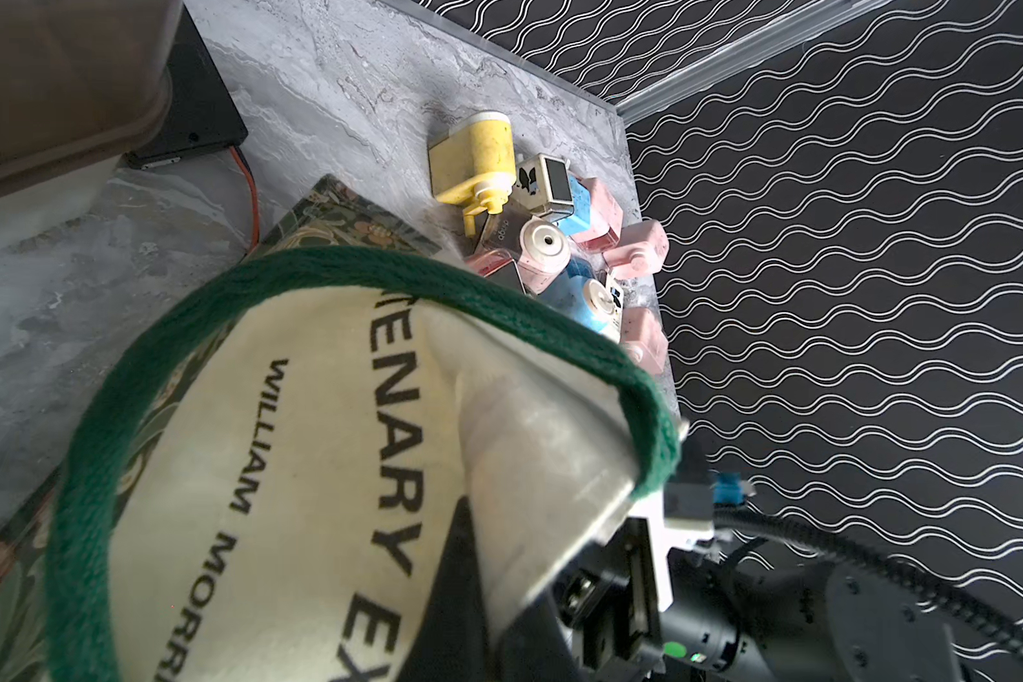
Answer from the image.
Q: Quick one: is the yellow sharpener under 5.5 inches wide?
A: yes
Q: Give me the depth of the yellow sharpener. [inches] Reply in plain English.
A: 15.7 inches from the camera.
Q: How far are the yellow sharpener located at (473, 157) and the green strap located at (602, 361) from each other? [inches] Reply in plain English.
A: Looks like 13.4 inches.
